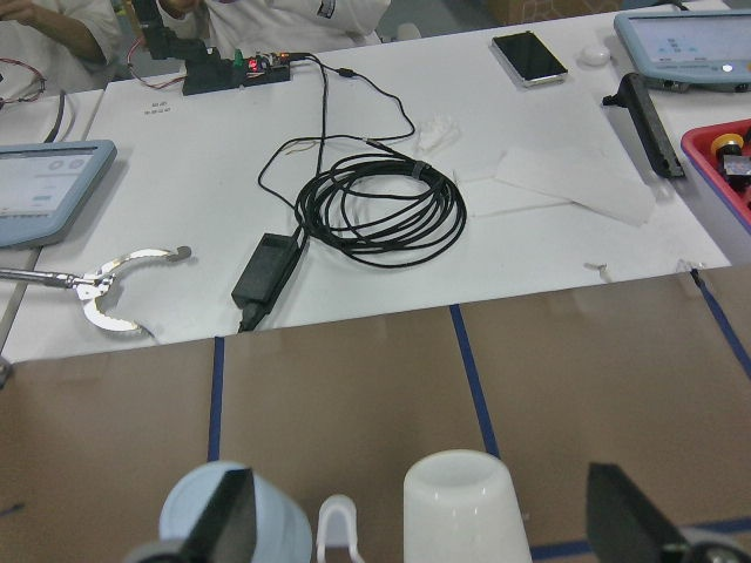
From the fingertips, the distance to the cup near [462, 516] comes to 5.7 in.
